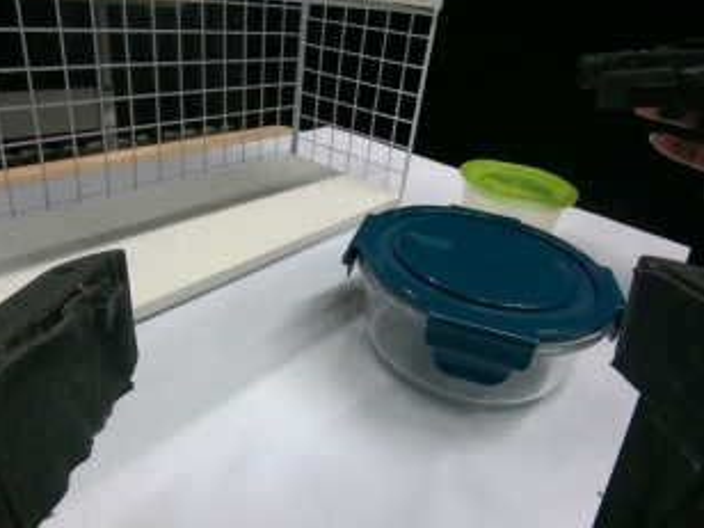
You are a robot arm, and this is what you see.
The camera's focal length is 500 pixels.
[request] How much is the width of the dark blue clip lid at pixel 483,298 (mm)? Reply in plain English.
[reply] In reality, the dark blue clip lid at pixel 483,298 is 130 millimeters wide.
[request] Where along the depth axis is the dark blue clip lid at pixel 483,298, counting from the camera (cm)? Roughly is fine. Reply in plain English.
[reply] In this image, the depth of the dark blue clip lid at pixel 483,298 is roughly 24 centimeters.
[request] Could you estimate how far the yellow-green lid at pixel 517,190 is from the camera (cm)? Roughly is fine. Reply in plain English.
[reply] The camera sees the yellow-green lid at pixel 517,190 at a depth of 43 centimeters.
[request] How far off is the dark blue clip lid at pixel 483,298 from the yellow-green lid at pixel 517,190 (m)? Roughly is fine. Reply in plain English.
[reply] The real-world distance between the yellow-green lid at pixel 517,190 and the dark blue clip lid at pixel 483,298 is approximately 0.22 meters.
